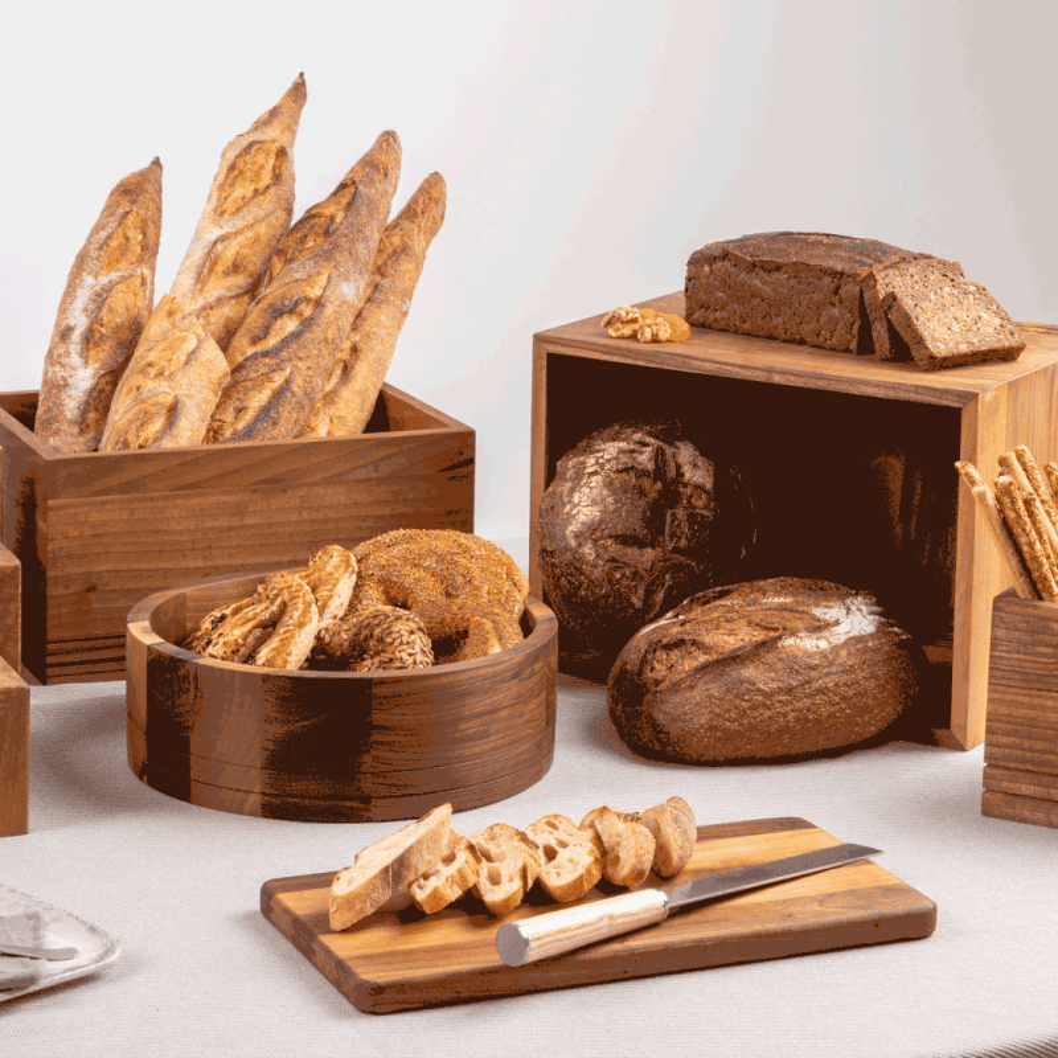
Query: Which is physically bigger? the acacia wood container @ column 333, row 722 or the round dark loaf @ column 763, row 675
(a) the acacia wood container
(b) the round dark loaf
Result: (a) the acacia wood container
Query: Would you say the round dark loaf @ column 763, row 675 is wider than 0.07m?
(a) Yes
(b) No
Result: (a) Yes
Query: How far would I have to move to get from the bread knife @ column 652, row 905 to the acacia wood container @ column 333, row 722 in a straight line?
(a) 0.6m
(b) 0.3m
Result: (b) 0.3m
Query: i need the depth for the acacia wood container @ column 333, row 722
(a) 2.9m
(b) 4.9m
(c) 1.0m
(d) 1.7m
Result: (d) 1.7m
